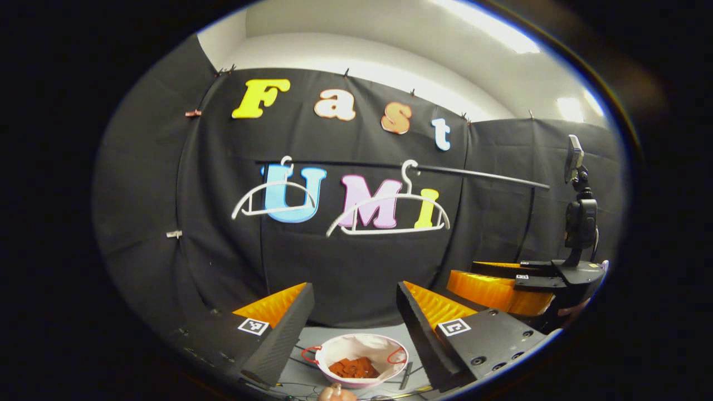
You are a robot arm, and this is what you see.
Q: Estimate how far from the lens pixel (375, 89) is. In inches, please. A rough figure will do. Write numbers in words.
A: thirty-six inches
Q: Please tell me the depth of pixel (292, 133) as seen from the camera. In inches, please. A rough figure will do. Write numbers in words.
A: thirty-one inches
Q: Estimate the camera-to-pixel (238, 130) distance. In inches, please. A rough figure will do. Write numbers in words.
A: twenty-eight inches
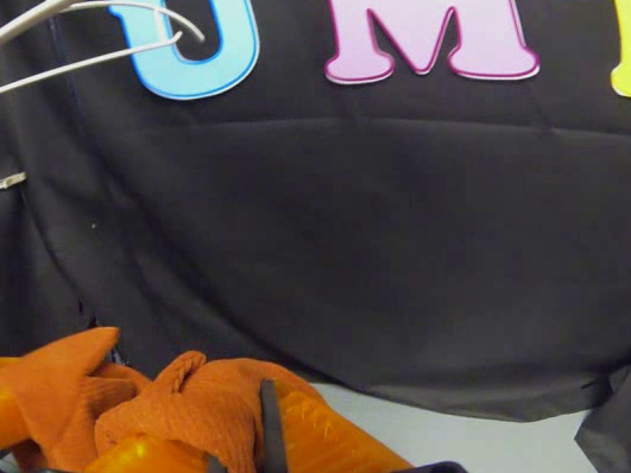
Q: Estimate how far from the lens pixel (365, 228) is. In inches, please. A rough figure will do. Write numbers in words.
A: twenty-nine inches
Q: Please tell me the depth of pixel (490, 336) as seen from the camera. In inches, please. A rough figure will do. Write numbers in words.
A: thirty-one inches
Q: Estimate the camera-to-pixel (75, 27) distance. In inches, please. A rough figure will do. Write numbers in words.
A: twenty-four inches
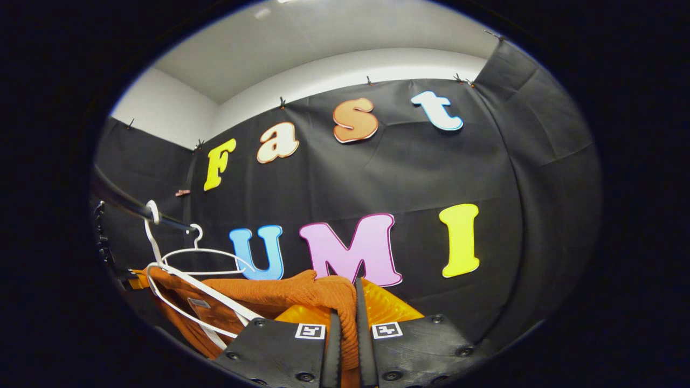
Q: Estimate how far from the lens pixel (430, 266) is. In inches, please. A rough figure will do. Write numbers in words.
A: nineteen inches
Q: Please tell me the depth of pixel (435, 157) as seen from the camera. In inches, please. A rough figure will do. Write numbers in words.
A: twenty-three inches
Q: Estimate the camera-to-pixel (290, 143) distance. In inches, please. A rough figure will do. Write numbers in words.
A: twenty-nine inches
